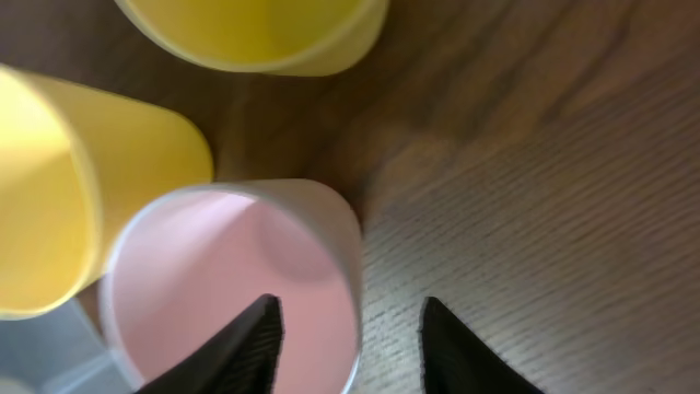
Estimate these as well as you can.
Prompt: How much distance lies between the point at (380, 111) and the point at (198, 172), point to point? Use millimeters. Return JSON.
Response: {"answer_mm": 87}

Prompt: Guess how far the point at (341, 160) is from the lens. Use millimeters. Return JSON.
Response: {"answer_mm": 169}

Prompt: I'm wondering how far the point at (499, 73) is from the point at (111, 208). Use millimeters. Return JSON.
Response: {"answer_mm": 153}

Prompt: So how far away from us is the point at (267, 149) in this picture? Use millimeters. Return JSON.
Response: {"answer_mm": 173}

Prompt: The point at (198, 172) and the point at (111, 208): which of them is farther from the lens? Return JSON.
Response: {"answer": "point at (198, 172)"}

